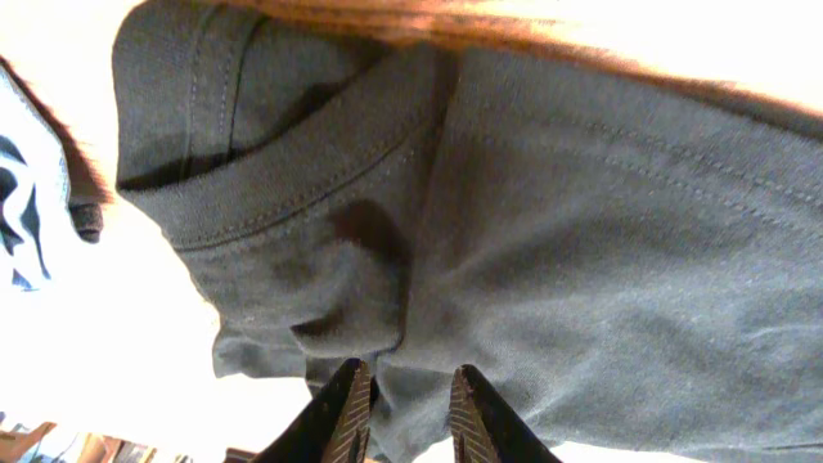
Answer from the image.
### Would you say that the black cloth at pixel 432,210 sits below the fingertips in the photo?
No.

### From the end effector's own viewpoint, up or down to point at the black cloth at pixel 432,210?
Up.

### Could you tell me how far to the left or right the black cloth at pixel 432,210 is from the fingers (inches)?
0.3 in right.

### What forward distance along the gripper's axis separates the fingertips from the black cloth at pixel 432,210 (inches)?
Approximately 2.1 in.

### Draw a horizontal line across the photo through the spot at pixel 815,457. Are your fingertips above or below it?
Above.

